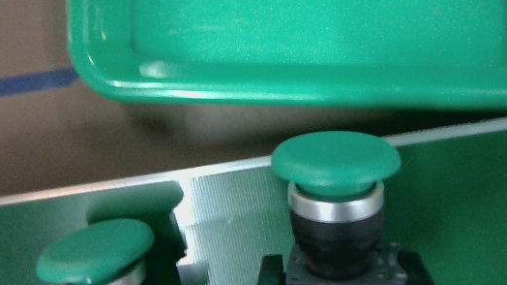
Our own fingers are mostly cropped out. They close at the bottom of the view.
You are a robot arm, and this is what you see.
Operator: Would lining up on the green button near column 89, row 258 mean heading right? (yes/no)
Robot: No
